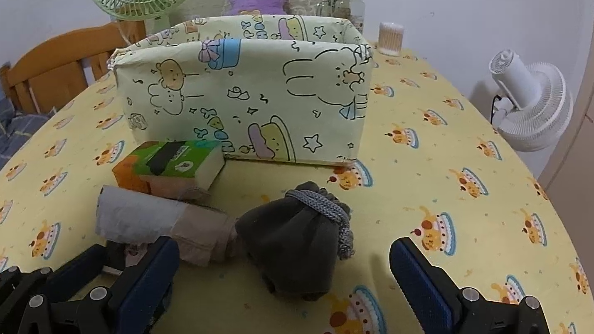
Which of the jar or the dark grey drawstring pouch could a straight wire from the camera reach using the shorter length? the dark grey drawstring pouch
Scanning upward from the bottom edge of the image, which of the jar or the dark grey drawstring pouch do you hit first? the dark grey drawstring pouch
